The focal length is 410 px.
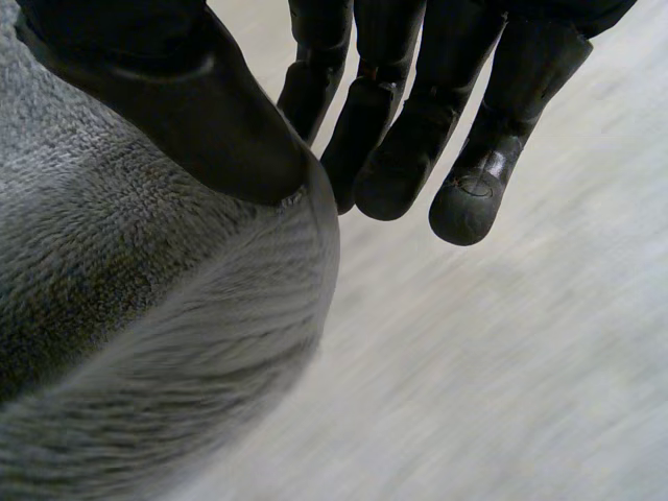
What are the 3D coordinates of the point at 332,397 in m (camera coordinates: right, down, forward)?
(0.003, 0.184, 0.503)

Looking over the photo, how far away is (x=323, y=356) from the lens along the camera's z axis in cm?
51.5

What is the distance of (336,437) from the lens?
491 mm

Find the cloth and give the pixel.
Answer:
(135, 343)

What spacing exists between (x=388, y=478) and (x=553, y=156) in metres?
0.469

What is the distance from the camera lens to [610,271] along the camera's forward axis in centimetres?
51.5

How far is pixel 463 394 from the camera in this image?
19.44 inches

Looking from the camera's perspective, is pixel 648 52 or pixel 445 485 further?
pixel 648 52

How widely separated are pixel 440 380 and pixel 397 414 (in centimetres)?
6.7

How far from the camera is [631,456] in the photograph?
1.524ft

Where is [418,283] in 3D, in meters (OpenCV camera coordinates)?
(0.113, 0.047, 0.530)

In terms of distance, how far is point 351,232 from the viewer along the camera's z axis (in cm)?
55.2

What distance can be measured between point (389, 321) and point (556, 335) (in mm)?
205

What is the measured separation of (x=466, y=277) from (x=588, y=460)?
0.247 metres

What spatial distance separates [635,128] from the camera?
55.8 centimetres

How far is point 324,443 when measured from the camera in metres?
0.491
